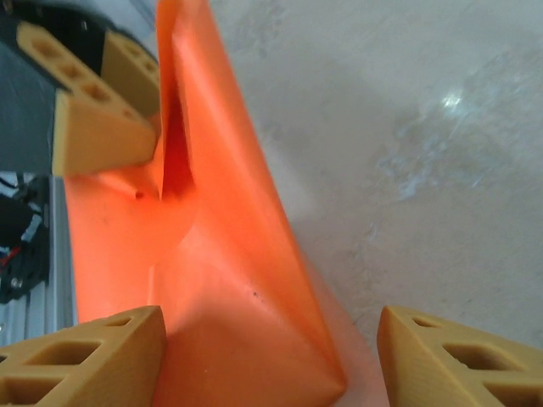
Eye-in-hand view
Input: What distance is pixel (82,19) from the camera at? Give it in millimeters.
Output: 171
Input: How far off is pixel (433,325) from pixel (425,225)? Give it in millimeters.
Output: 163
Input: Please compare pixel (293,232) and pixel (433,325) and say which is nearer to the camera.
Output: pixel (433,325)
Input: Estimate the camera's range to pixel (354,303). Give it in millimeters.
Output: 224
